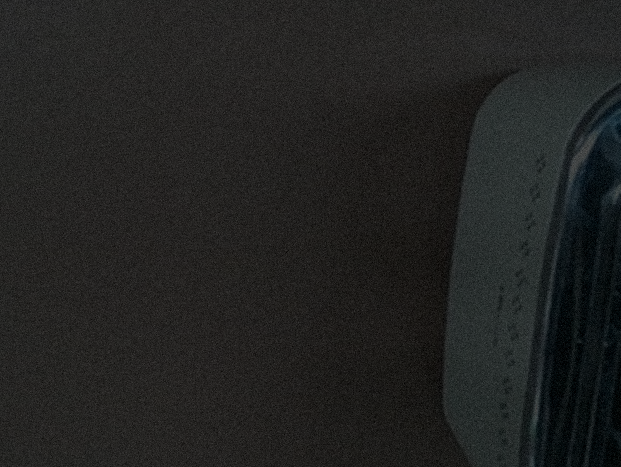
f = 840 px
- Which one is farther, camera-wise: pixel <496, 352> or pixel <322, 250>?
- Pixel <322, 250>.
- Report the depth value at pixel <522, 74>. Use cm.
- ~49.5 centimetres.
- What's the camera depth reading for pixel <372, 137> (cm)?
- ~52.2 centimetres.
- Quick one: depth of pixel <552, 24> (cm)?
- ~51.7 centimetres.
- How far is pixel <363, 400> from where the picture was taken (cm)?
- ~55.5 centimetres.
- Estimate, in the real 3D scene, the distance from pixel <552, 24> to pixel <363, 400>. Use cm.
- ~26.5 centimetres.
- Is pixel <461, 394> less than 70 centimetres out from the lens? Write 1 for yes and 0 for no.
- 1
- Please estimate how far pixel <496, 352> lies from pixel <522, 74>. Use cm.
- ~16.9 centimetres.
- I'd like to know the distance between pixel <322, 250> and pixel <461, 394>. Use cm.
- ~12.1 centimetres.
